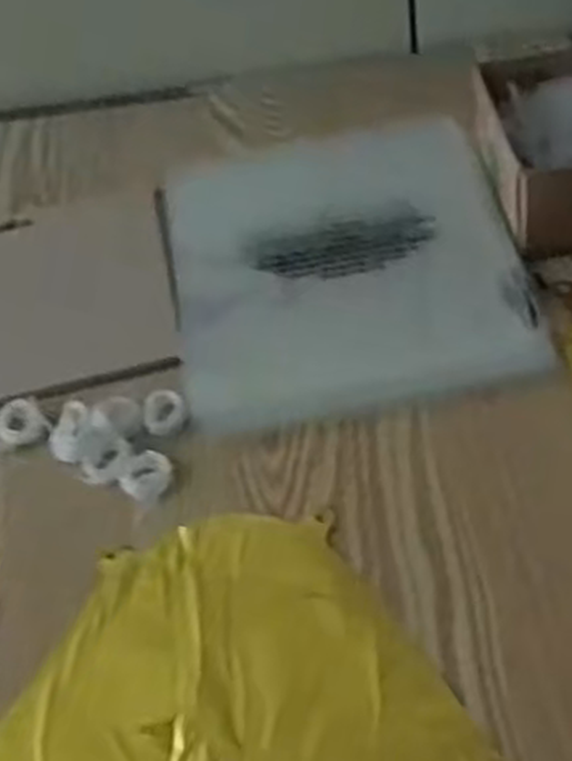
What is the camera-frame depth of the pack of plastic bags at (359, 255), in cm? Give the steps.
Edges: (176, 312), (514, 242)
Physical span parallel to the image plane ≈ 21.8 cm
Apparent span = √((514 - 176)² + (312 - 242)²) = 345 px
Focal length ≈ 1000 px
Distance from the camera = focal length · physical span / apparent span = 1000 · 21.8 / 345 = 63.2 cm
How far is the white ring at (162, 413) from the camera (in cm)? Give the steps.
Edges: (164, 389), (164, 436)
Physical span parallel to the image plane ≈ 2.7 cm
Apparent span = 436 - 389 = 47 px
Distance from the camera = focal length · physical span / apparent span = 1000 · 2.7 / 47 = 57.4 cm
